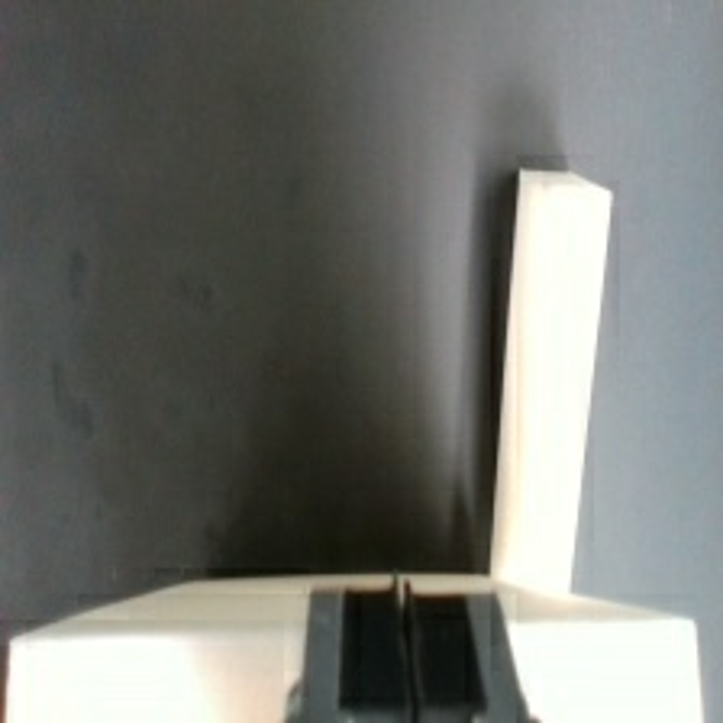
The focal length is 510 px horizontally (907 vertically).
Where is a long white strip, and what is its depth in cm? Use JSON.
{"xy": [563, 221], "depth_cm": 17.0}
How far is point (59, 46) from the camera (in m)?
0.176
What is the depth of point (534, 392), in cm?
18.1
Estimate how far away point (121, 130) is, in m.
0.182
